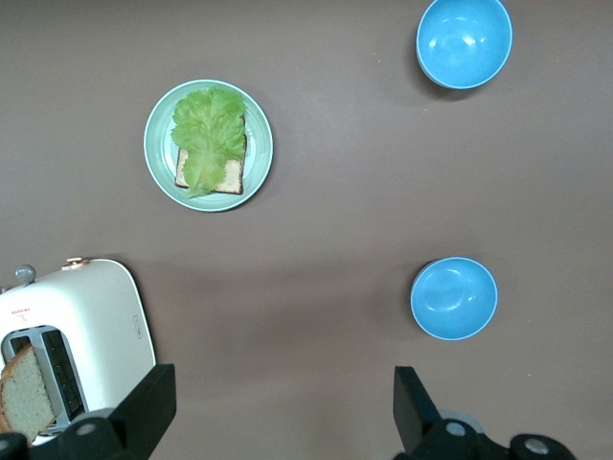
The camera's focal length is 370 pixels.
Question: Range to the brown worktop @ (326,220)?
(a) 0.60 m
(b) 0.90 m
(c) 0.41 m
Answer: a

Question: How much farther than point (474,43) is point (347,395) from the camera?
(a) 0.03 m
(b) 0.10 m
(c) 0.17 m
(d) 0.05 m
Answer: b

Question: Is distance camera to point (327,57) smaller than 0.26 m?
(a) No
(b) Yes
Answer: a

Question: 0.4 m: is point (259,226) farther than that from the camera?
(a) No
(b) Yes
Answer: b

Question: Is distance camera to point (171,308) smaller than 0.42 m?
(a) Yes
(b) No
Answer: b

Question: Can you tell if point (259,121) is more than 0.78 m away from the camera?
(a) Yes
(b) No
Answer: b

